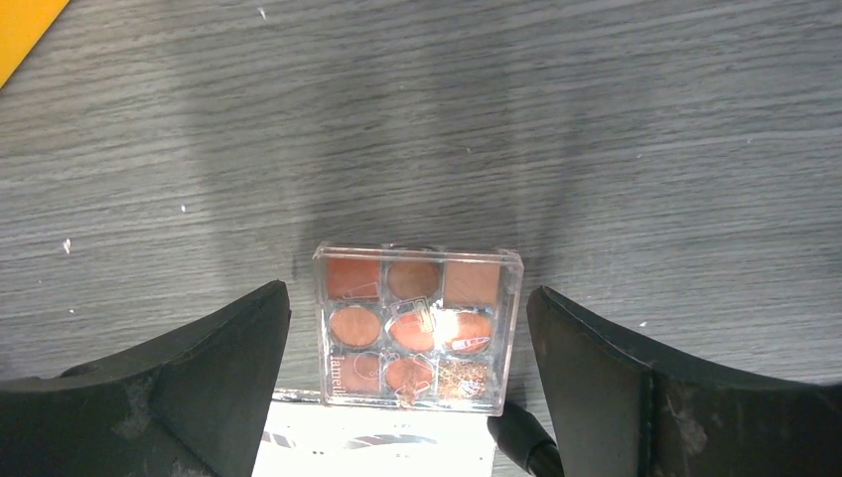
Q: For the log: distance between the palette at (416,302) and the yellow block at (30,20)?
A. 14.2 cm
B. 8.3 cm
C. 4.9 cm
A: A
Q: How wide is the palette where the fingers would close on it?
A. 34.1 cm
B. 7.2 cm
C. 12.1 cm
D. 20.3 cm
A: B
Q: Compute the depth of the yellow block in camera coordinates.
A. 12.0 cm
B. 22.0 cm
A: A
